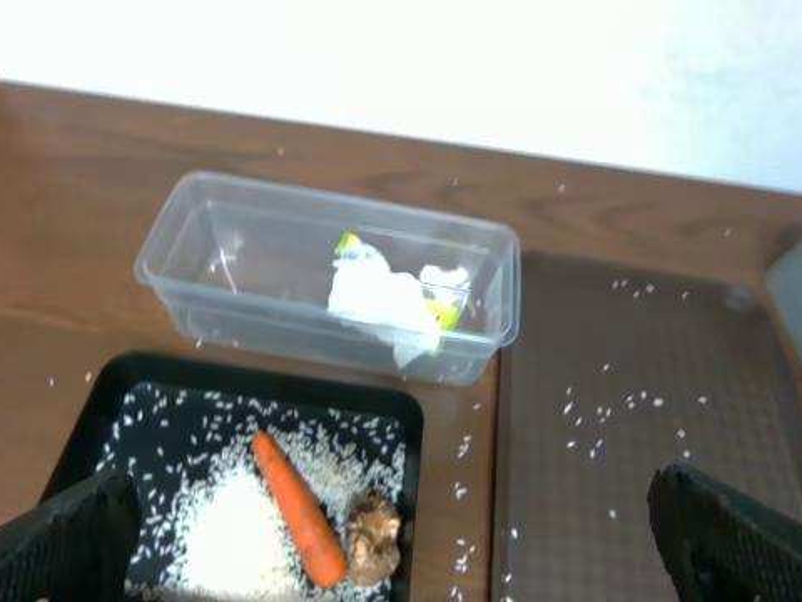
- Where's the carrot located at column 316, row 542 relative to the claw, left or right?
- left
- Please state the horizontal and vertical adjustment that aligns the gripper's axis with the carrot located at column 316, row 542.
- left by 5.9 centimeters, down by 26.3 centimeters
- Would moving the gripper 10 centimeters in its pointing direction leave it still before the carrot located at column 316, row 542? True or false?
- true
